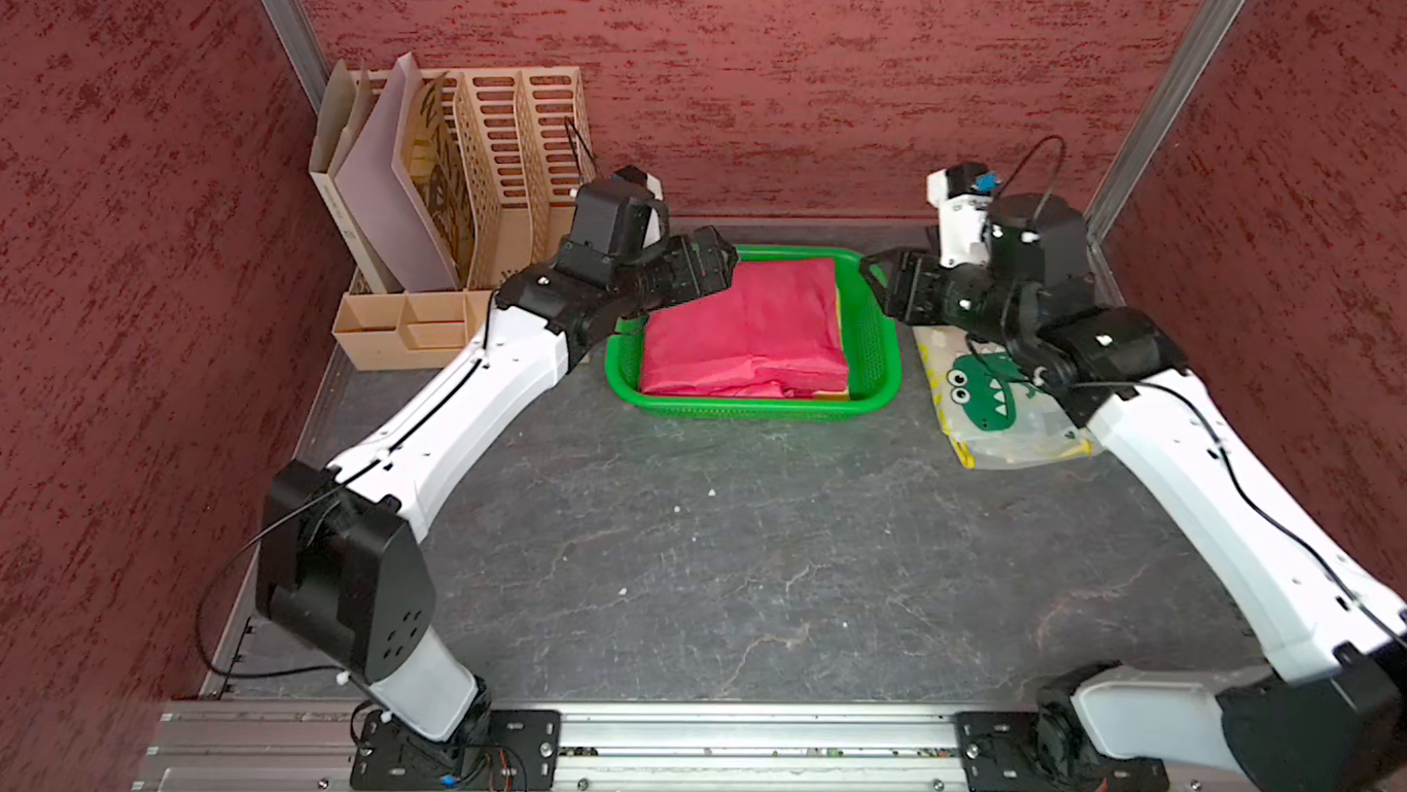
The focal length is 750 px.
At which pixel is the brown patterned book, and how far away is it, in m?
(436, 165), 1.032 m
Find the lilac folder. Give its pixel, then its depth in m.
(405, 252), 0.976 m
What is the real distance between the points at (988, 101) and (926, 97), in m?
0.096
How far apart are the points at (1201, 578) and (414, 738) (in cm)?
86.4
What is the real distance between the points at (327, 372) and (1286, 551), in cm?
112.1
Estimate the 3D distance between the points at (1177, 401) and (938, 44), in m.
0.667
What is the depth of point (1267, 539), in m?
0.429
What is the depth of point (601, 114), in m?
1.105
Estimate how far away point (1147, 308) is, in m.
1.146
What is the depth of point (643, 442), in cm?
97.9
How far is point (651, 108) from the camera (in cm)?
109.9
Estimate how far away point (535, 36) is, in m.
1.009
